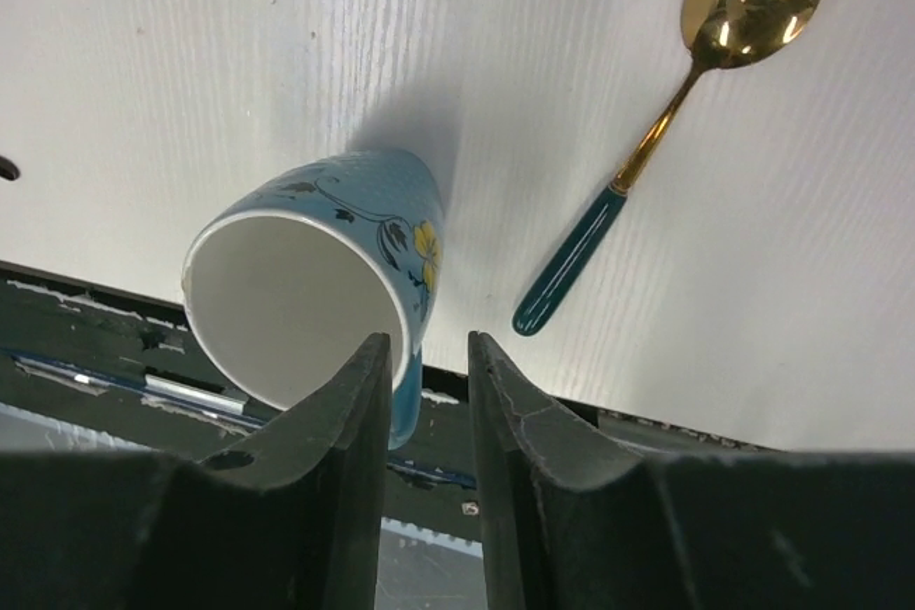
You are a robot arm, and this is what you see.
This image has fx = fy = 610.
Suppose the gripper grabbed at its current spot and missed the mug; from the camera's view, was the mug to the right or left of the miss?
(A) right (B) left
(B)
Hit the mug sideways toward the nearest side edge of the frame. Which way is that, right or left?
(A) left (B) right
(A)
